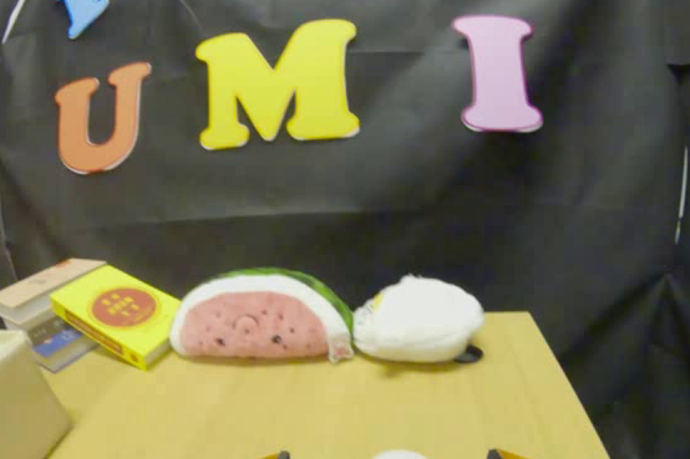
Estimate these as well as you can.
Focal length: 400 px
Q: I need the actual distance from the desk at (285, 424) to the watermelon-slice plush at (262, 316), not the on-screen one.
A: Estimated: 0.196 metres.
Q: how wide would u say the white plush at (419, 320) is
A: Best guess: 0.193 metres.
Q: Give me the depth of the yellow box at (116, 315).
A: The depth is 0.583 metres.
Q: What's the range from the camera to the watermelon-slice plush at (262, 316)?
A: Maybe 0.574 metres.
Q: From the camera's point of view, is the white plush at (419, 320) or the desk at (285, 424) farther away?
A: I think the white plush.
